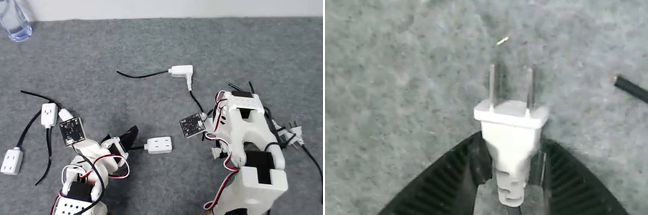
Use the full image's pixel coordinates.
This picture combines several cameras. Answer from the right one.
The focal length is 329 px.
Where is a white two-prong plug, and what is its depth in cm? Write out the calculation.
Pixel: (509, 127)
Edges: (481, 126), (539, 142)
Size in the image = sqrt((539 - 481)^2 + (142 - 126)^2) = 60 px
Real size: about 2.1 cm
Distance from the camera = focal length * real size / size in the image = 329 * 2.1 / 60 = 11.5 cm
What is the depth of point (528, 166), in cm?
11.4
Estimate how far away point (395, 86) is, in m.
0.126
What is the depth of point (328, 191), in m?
0.158
